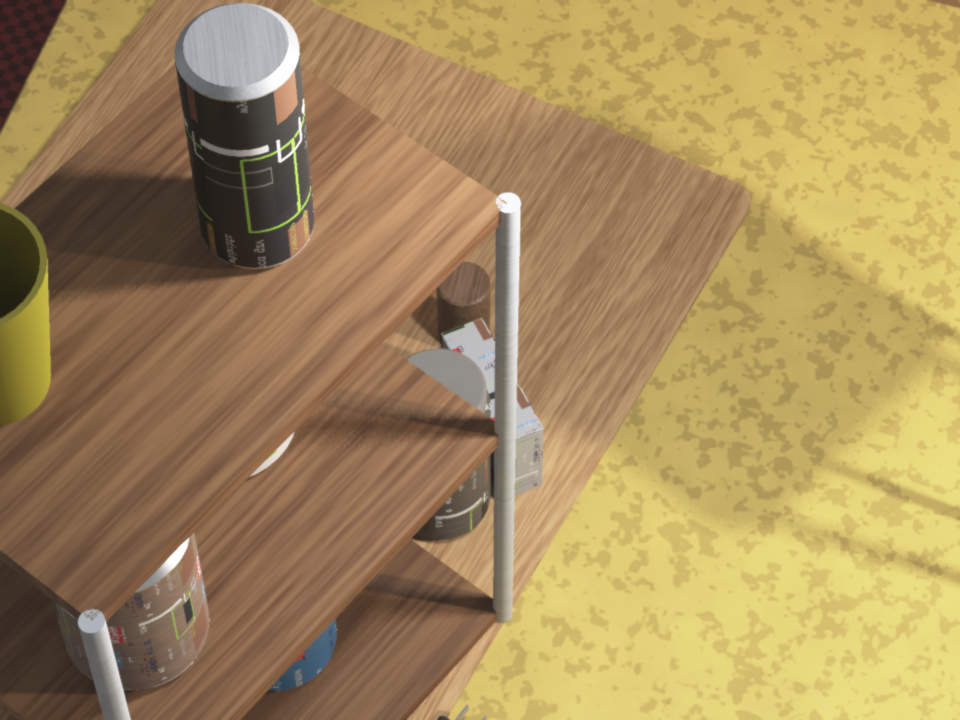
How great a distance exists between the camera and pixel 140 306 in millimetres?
1257

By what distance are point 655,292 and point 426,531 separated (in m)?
0.234

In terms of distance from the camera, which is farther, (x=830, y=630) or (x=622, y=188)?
(x=622, y=188)

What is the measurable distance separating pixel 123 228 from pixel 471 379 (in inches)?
13.64

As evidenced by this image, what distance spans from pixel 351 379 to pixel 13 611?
0.719 feet

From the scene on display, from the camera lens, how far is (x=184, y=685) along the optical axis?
1.381 metres

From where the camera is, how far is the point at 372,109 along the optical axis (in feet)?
6.063

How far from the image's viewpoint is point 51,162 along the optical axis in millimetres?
1825

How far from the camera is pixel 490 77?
6.119 feet

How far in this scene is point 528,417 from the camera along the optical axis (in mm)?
1638

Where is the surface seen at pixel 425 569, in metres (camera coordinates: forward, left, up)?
(1.648, 0.033, -0.126)

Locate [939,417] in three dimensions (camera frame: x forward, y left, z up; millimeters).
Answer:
(1720, -288, -36)

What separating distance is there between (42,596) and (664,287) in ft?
1.727

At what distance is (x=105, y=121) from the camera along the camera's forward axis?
1.843m

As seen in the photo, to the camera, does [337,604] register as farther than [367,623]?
No

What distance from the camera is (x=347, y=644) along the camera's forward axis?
5.320 ft

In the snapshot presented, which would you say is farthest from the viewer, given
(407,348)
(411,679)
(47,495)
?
(407,348)

